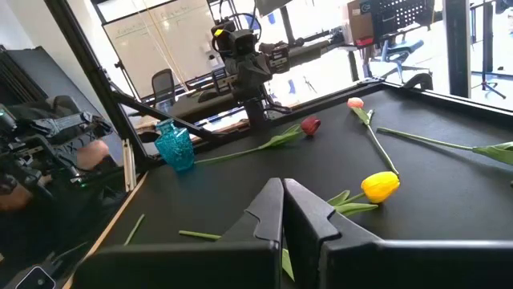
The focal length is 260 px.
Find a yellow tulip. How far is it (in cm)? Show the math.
Position in the image: (380, 185)
Edge pixels: (366, 196), (395, 174)
Apparent size = √((395 - 366)² + (196 - 174)²) = 36 px
Physical size ≈ 4.6 cm
Distance = focal length × physical size / apparent size = 260 × 4.6 / 36 = 33.2 cm
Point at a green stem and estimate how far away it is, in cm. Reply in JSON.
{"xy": [207, 236], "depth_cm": 38.7}
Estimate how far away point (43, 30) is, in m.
2.897
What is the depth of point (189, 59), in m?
3.064
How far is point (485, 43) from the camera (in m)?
2.558
